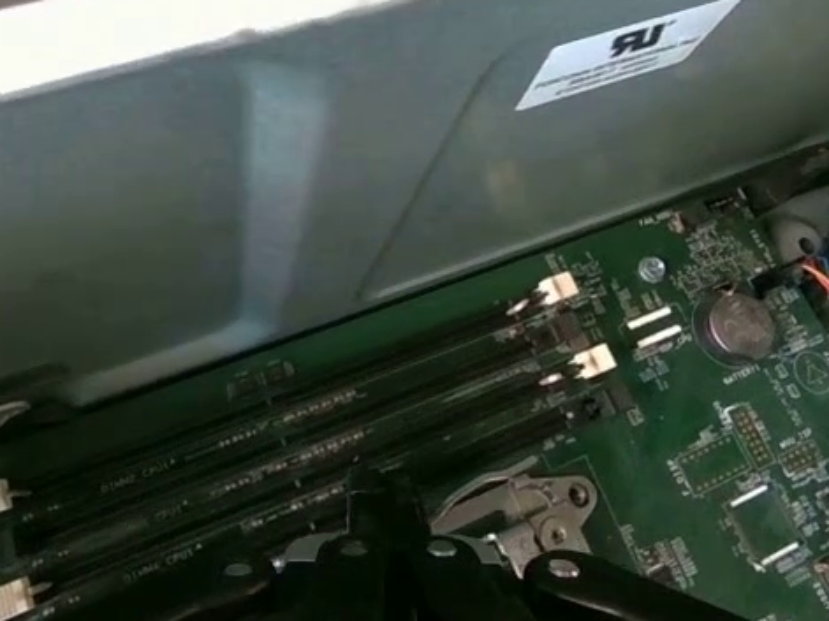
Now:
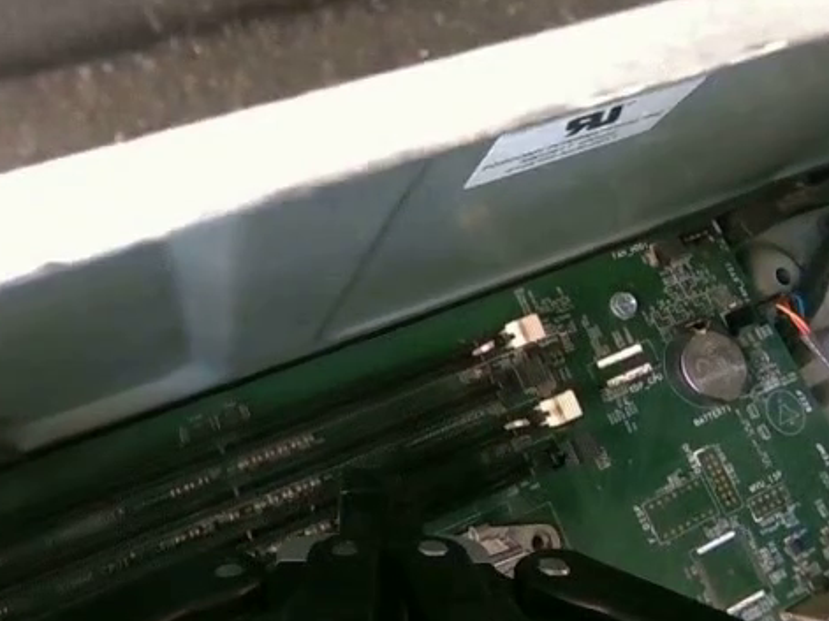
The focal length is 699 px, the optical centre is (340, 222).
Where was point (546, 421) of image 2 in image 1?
[581, 374]
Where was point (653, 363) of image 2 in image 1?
[682, 324]
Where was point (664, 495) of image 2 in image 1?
[696, 450]
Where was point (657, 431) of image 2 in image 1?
[688, 389]
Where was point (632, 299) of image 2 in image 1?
[660, 264]
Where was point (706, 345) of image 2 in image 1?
[734, 306]
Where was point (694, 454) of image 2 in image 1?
[725, 411]
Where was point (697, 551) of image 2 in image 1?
[731, 504]
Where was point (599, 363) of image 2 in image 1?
[629, 324]
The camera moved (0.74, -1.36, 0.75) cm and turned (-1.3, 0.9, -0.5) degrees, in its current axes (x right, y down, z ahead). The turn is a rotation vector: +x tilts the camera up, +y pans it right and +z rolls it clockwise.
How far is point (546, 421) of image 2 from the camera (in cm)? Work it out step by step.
Match in image 1: (581, 374)
Lens distortion: small
Corrected for the turn = (581, 374) rotated by (1.3, -0.9, 0.5) degrees = (566, 359)
Parallax in y = 359 - 421 = -62 px
Pixels from centre = 359 - 222 = 137 px
Depth = (focal length * move down - pixels from centre * move ahead) / parallax = (699 * (-1.36) - 137 * 0.75) / (-62) = (-950.64 - 102.75) / (-62) = -1053.39 / (-62) = 17.0 cm
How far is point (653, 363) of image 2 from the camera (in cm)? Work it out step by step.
Match in image 1: (682, 324)
Lens distortion: small
Corrected for the turn = (682, 324) rotated by (1.3, -0.9, 0.5) degrees = (667, 310)
Parallax in y = 310 - 363 = -53 px
Pixels from centre = 310 - 222 = 88 px
Depth = (focal length * move down - pixels from centre * move ahead) / parallax = (699 * (-1.36) - 88 * 0.75) / (-53) = (-950.64 - 66) / (-53) = -1016.64 / (-53) = 19.2 cm
